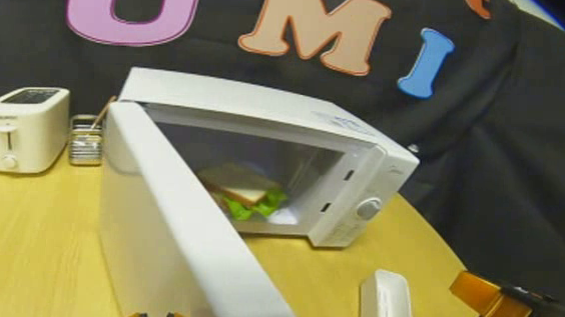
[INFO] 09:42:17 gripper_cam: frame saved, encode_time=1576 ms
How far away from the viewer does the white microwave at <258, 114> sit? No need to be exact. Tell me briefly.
Roughly 385mm.
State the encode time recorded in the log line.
1576 ms
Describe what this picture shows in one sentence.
A white microwave with its door open and a sandwich with lettuce inside stands on a wooden table, with a cream toaster to its left and colourful letters on a black cloth behind.
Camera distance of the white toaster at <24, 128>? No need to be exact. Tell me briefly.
408mm or so.
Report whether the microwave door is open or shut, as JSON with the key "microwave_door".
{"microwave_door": "open"}
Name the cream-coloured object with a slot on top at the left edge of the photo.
A toaster
